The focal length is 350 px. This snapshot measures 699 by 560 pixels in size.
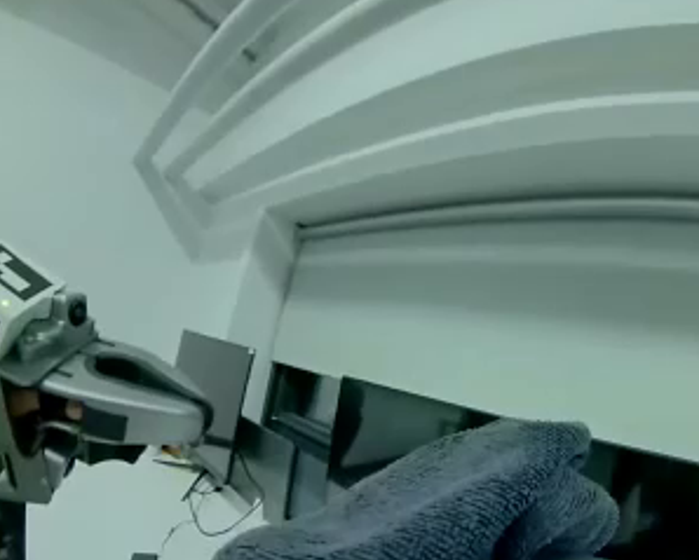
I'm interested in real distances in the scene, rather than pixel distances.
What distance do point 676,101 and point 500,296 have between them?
2.040 feet

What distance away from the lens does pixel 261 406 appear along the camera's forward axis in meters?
1.603

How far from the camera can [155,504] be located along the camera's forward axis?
860 mm

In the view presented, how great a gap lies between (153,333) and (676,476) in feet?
7.847

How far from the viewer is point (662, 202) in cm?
62.0

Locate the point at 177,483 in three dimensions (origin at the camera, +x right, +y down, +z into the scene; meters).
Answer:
(-0.601, 0.616, 1.041)

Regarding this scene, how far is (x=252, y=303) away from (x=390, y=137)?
2.941 ft

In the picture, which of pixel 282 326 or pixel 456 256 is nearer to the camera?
pixel 456 256

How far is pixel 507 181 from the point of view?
35.14 inches

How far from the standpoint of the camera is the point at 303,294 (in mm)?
1600

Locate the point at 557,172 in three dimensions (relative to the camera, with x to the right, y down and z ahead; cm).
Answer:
(47.8, -28.7, 77.3)

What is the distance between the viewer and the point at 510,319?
2.768 feet

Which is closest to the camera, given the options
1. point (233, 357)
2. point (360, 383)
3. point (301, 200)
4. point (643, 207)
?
point (360, 383)

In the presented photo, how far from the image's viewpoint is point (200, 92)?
131.1 centimetres

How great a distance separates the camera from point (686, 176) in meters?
0.560

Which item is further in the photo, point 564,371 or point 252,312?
point 252,312

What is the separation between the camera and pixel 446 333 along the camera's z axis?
0.973 m

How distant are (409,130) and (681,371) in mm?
1022

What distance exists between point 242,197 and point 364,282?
0.982 meters

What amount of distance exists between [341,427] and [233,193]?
1795 mm

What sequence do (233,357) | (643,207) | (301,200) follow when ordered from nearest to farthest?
(643,207) < (233,357) < (301,200)

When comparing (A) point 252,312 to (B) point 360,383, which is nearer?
(B) point 360,383

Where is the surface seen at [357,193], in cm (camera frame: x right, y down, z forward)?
(2.2, -29.8, 126.9)
